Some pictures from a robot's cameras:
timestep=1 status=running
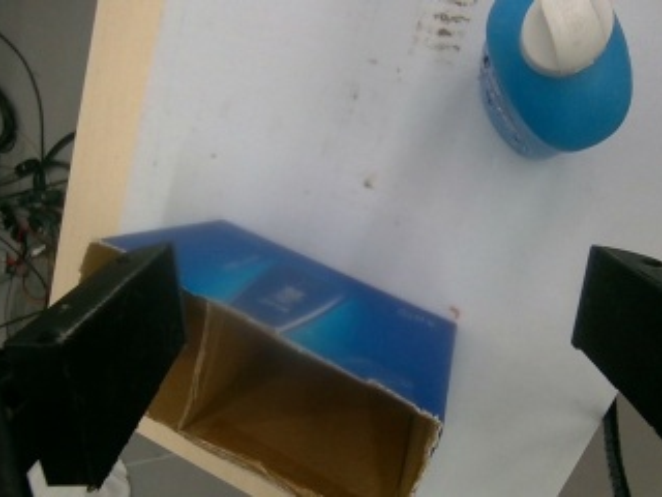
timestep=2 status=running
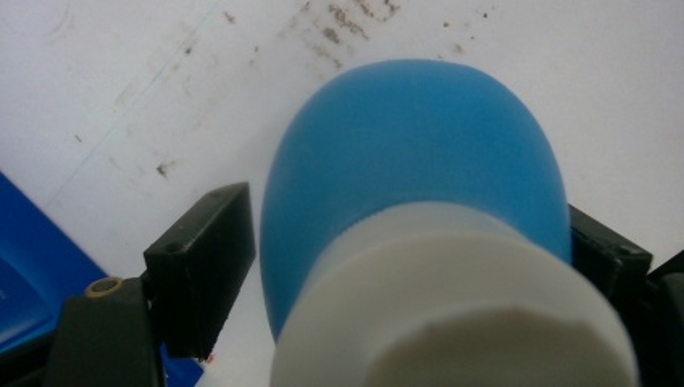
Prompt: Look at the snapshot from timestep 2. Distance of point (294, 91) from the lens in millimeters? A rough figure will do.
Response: ~208 millimeters

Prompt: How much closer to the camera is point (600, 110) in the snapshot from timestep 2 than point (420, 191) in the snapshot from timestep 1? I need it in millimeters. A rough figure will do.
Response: 188 millimeters

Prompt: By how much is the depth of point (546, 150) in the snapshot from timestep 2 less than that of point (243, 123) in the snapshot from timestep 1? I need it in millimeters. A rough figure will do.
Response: 222 millimeters

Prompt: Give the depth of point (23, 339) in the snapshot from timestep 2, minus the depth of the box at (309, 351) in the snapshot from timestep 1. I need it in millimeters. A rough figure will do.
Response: -80 millimeters

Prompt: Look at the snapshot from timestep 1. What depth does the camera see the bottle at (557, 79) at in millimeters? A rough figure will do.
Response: ~191 millimeters

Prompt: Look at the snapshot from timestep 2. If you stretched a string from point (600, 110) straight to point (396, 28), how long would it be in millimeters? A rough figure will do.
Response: ~126 millimeters

